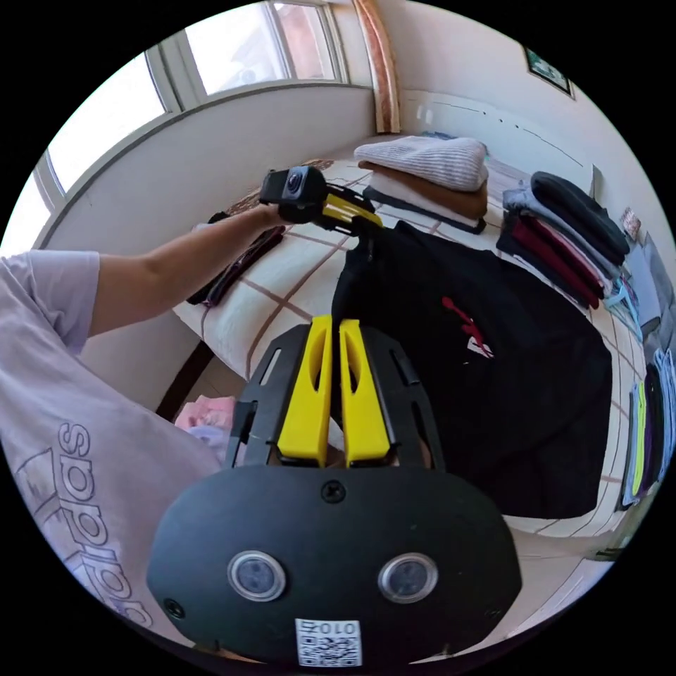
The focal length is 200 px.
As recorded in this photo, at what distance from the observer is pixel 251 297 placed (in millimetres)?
409

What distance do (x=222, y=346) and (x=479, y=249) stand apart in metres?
0.693

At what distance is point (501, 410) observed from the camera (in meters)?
0.235

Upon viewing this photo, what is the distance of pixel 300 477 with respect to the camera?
0.048 m

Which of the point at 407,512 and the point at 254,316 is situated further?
the point at 254,316

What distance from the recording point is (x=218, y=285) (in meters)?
0.401

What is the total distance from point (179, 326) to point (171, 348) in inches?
5.42

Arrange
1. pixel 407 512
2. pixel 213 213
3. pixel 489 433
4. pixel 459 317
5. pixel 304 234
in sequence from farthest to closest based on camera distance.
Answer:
pixel 213 213 → pixel 304 234 → pixel 459 317 → pixel 489 433 → pixel 407 512

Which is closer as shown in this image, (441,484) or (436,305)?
(441,484)

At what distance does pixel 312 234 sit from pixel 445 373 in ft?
1.549

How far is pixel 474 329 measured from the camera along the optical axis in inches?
11.91

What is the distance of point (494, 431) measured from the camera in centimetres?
22.7

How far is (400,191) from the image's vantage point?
44.8 cm

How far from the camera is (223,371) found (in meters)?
1.068

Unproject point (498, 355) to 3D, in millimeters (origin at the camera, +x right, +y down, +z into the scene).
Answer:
(270, 14, 270)

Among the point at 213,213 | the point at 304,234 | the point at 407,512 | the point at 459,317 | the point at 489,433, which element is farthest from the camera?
the point at 213,213

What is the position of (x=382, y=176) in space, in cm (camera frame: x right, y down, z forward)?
(12.3, -48.9, 43.4)

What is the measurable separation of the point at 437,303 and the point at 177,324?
3.689 feet

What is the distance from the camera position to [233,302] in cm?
41.5

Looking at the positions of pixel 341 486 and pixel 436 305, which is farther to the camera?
pixel 436 305

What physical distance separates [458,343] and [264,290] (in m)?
0.400

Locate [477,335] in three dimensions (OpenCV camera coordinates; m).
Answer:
(0.243, -0.021, 0.297)

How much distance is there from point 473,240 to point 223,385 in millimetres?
1316
